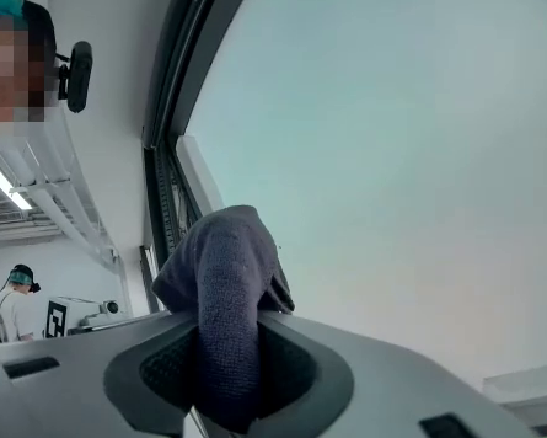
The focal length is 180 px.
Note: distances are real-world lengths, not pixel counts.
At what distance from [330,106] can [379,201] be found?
133mm

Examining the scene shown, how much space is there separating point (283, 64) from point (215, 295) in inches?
12.42

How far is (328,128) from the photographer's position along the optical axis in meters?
0.233

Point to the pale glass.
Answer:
(423, 133)

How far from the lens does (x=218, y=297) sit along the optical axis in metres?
0.087

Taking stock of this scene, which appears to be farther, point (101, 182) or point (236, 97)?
point (101, 182)

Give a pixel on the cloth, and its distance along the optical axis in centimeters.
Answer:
[226,316], 8.2 centimeters

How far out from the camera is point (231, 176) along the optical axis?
0.406 m

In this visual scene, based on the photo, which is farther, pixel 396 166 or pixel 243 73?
pixel 243 73

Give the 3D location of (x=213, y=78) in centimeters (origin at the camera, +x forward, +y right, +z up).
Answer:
(34.1, -12.1, 31.6)

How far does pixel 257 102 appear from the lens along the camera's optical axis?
0.966 feet

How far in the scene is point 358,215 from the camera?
241 mm

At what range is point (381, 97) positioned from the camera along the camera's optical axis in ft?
0.589

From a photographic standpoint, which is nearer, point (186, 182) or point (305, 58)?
point (305, 58)

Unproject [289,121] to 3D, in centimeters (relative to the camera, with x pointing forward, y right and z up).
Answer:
(26.8, 2.8, 14.8)

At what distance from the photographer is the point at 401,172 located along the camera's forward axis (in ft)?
0.633

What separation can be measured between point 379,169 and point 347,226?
8.6cm

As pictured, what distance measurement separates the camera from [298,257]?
1.098ft

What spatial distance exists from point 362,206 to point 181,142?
20.17 inches
